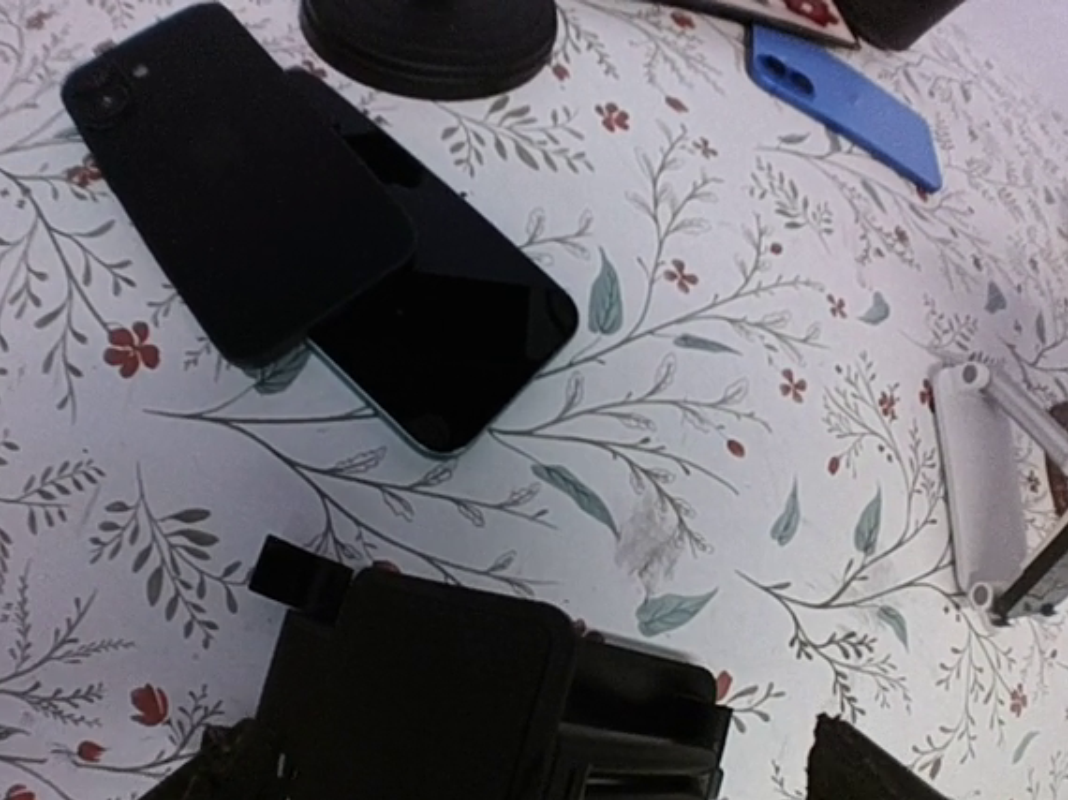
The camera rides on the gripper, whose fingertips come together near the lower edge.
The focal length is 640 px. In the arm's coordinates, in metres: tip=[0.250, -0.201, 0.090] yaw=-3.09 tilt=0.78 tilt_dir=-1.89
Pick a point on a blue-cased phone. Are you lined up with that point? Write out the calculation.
Blue-cased phone: pixel (791, 66)
Where the gripper would land if it went straight down: (531, 757)
Error right in the image ≈ 0.174 m
Error up in the image ≈ 0.303 m
Image right, in the arm's axes = (cos(yaw), sin(yaw)) = (cos(-3.09), sin(-3.09)) = (-0.999, -0.052)
Image up, in the arm's axes = (-sin(yaw), cos(yaw)) = (0.052, -0.999)
Move = error right × image right + error up × image up = 0.174 × (-0.999, -0.052) + 0.303 × (0.052, -0.999) = (-0.158, -0.312) m
Goal = tip + move = (0.250, -0.201) + (-0.158, -0.312) = (0.092, -0.513) m
Distance to move = √((-0.158)² + (-0.312)²) = 0.350 m
Lined up (within 0.02 m)? 0.350 ≥ 0.02, so no
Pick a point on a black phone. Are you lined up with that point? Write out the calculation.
Black phone: pixel (261, 216)
Where the gripper would land if it went straight down: (531, 757)
Error right in the image ≈ -0.065 m
Error up in the image ≈ 0.137 m
Image right, in the arm's axes = (cos(yaw), sin(yaw)) = (cos(-3.09), sin(-3.09)) = (-0.999, -0.052)
Image up, in the arm's axes = (-sin(yaw), cos(yaw)) = (0.052, -0.999)
Move = error right × image right + error up × image up = -0.065 × (-0.999, -0.052) + 0.137 × (0.052, -0.999) = (0.072, -0.133) m
Goal = tip + move = (0.250, -0.201) + (0.072, -0.133) = (0.322, -0.334) m
Distance to move = √(0.072² + (-0.133)²) = 0.151 m
Lined up (within 0.02 m)? 0.151 ≥ 0.02, so no
